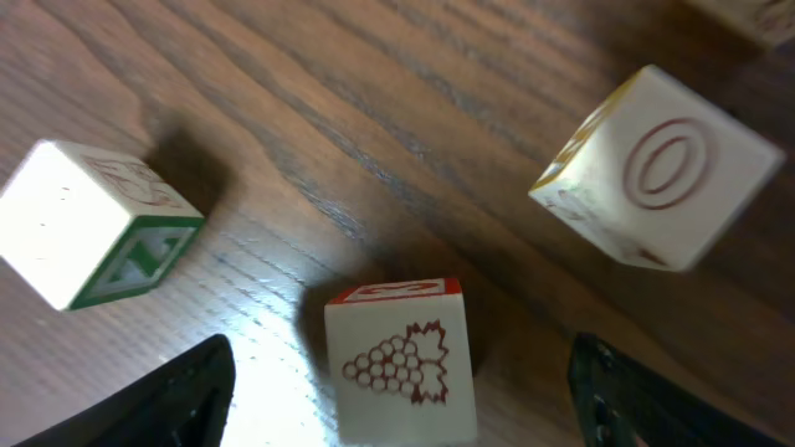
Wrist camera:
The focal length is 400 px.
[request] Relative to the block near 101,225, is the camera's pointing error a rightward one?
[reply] Yes.
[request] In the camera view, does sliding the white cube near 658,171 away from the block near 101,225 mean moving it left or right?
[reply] Right.
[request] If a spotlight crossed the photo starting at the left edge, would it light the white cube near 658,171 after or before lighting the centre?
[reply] After.
